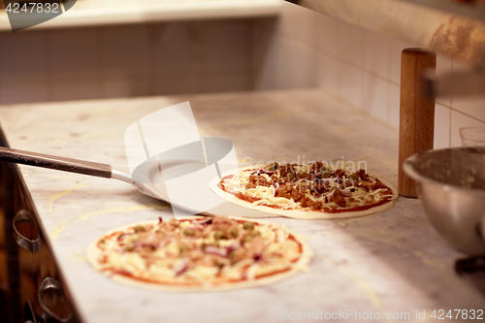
The uncooked pizza seen at (x=200, y=253) or the wooden rolling pin seen at (x=413, y=113), farther from camera? Answer: The wooden rolling pin
Can I get the width of the wooden rolling pin seen at (x=413, y=113) in mm? Answer: 53 mm
From the image, estimate how long the wooden rolling pin seen at (x=413, y=113) really is. I need it in mm. Answer: 234 mm
